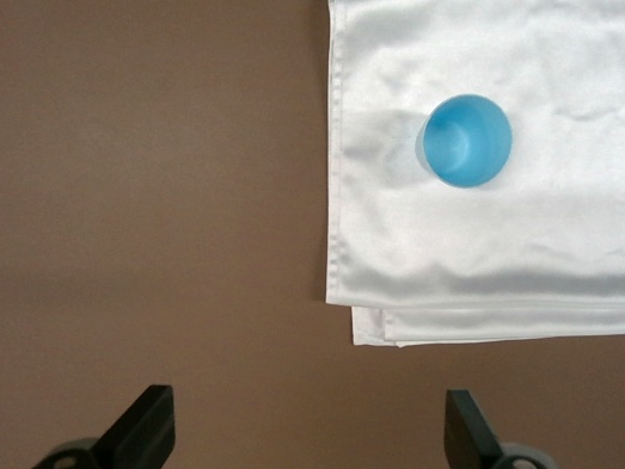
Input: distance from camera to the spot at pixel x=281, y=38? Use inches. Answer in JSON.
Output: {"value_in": 17.8}
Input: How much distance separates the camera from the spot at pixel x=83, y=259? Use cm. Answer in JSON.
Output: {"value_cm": 48.2}
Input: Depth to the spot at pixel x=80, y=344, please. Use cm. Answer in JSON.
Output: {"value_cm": 49.3}
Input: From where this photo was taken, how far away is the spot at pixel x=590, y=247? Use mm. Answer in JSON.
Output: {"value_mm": 461}
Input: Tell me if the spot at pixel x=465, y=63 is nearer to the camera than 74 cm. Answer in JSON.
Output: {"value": true}
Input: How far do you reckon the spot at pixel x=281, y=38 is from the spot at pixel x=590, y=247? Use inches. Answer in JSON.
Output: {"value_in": 14.9}
